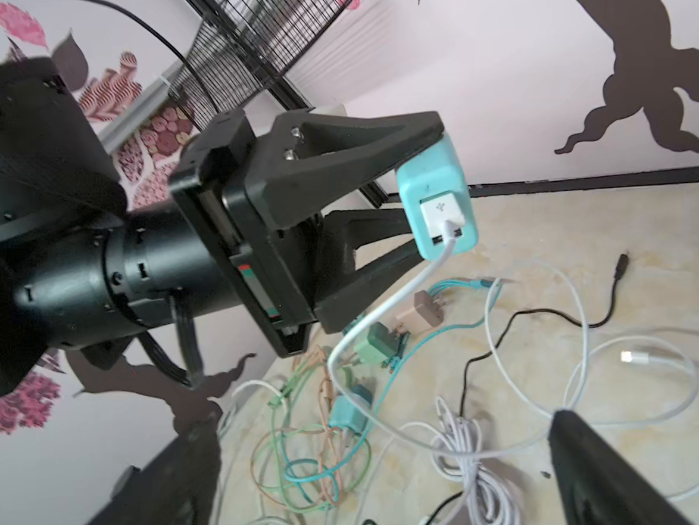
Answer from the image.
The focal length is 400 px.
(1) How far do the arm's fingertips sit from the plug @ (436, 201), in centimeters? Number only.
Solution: 8.1
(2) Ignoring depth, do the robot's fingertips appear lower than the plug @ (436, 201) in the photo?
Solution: yes
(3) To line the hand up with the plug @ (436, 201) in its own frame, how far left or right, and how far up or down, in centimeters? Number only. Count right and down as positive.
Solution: (2.3, -2.0)
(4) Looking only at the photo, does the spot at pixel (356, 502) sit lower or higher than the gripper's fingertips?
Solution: lower
